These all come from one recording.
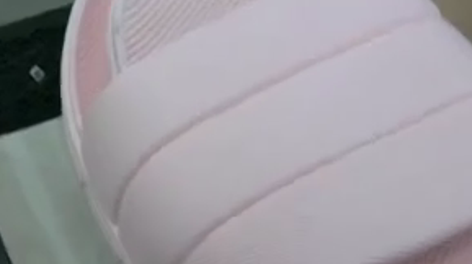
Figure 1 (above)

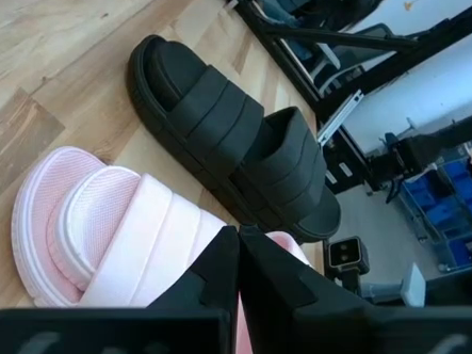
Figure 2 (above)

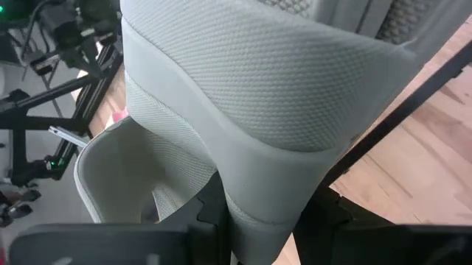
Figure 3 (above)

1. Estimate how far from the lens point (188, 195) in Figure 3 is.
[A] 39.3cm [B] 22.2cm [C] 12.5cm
[C]
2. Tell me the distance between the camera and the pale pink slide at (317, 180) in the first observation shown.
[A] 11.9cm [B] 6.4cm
[A]
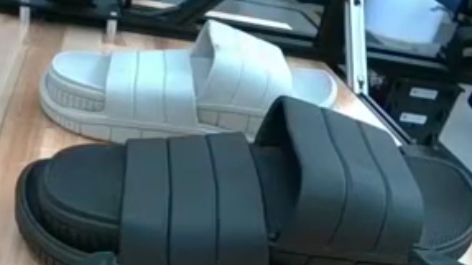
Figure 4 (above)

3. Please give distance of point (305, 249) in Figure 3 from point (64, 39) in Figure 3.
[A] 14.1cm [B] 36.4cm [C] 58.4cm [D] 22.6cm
[C]
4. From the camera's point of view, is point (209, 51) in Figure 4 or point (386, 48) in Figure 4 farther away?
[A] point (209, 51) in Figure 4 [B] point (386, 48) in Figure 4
[B]
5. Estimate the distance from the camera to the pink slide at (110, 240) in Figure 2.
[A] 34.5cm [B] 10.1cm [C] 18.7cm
[C]
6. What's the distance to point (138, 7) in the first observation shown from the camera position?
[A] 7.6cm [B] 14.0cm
[B]
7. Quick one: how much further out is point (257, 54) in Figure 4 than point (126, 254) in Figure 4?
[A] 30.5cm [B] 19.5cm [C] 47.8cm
[B]
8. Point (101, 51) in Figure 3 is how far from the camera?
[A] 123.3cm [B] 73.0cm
[B]
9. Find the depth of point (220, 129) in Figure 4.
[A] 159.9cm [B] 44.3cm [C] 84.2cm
[B]
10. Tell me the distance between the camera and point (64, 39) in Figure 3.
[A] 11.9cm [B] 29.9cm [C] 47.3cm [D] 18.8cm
[C]
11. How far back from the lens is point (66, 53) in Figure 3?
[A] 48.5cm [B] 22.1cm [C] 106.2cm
[A]
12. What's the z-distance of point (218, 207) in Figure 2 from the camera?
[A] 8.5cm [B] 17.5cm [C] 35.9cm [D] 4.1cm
[C]
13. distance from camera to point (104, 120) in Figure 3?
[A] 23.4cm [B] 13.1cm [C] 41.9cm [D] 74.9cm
[D]
